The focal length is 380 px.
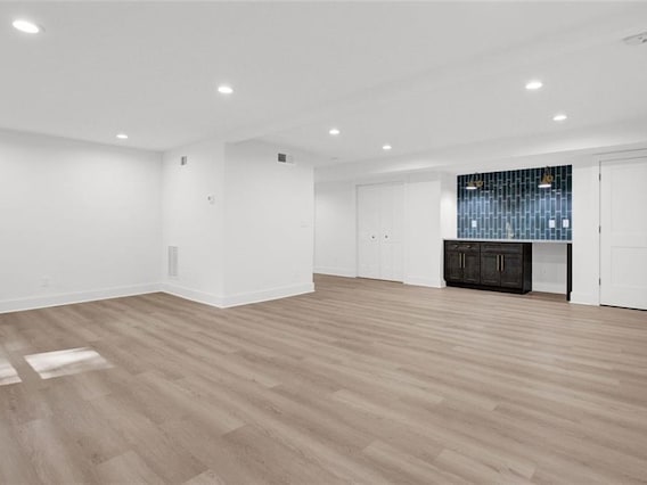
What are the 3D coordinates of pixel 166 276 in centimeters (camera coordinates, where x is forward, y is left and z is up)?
(695, 278, -60)

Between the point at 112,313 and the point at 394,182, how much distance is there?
19.0 ft

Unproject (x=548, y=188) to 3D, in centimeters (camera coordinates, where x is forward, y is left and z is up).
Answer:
(687, -411, 99)

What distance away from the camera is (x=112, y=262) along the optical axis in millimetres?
6512

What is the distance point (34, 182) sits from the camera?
575cm

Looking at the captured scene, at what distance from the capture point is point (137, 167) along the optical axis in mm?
6771

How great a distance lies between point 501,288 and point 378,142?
3.47 m

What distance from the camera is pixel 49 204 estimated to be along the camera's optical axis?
19.3 ft

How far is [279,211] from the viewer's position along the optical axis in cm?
639

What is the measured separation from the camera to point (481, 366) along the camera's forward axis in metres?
3.14

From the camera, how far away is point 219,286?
5767 millimetres

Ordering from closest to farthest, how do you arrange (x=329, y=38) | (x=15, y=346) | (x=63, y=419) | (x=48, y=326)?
(x=63, y=419) < (x=329, y=38) < (x=15, y=346) < (x=48, y=326)

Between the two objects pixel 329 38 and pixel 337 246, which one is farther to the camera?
pixel 337 246

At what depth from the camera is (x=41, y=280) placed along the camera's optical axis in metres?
5.80

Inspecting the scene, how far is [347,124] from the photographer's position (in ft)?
16.9

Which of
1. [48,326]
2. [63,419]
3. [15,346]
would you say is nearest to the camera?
[63,419]

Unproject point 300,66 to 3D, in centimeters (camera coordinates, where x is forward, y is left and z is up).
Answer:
(331, 20, 151)

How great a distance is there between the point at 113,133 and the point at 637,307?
7.90 metres

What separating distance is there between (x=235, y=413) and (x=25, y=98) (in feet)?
13.3

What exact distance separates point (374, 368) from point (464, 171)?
5.45 meters

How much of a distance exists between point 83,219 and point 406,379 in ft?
18.7

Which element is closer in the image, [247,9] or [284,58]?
[247,9]

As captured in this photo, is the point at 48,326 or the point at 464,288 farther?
the point at 464,288
